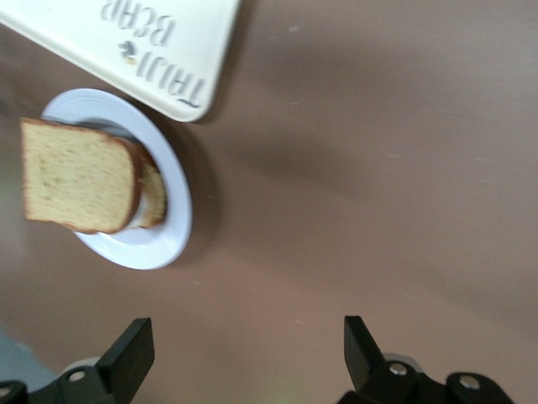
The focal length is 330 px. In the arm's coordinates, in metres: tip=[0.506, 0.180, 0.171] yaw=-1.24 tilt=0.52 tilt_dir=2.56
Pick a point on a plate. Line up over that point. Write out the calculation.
Plate: pixel (160, 243)
Going straight down, the gripper lands at: (334, 196)
Offset right in the image ≈ -0.195 m
Offset up in the image ≈ -0.080 m
Image right, in the arm's axes = (cos(yaw), sin(yaw)) = (cos(-1.24), sin(-1.24)) = (0.325, -0.946)
Image up, in the arm's axes = (-sin(yaw), cos(yaw)) = (0.946, 0.325)
Move = offset right × image right + offset up × image up = -0.195 × (0.325, -0.946) + (-0.080) × (0.946, 0.325) = (-0.139, 0.158) m
New position = tip + move = (0.506, 0.180) + (-0.139, 0.158) = (0.367, 0.338) m
Distance to move = √((-0.139)² + 0.158²) = 0.210 m
Lined up before the move (within 0.02 m)? 0.210 ≥ 0.02, so no
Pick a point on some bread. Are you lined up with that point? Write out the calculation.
Bread: pixel (79, 175)
Going straight down, the gripper lands at: (334, 196)
Offset right in the image ≈ -0.250 m
Offset up in the image ≈ 0.011 m
Image right, in the arm's axes = (cos(yaw), sin(yaw)) = (cos(-1.24), sin(-1.24)) = (0.325, -0.946)
Image up, in the arm's axes = (-sin(yaw), cos(yaw)) = (0.946, 0.325)
Move = offset right × image right + offset up × image up = -0.250 × (0.325, -0.946) + 0.011 × (0.946, 0.325) = (-0.071, 0.240) m
New position = tip + move = (0.506, 0.180) + (-0.071, 0.240) = (0.435, 0.420) m
Distance to move = √((-0.071)² + 0.240²) = 0.250 m
Lined up (within 0.02 m)? 0.250 ≥ 0.02, so no
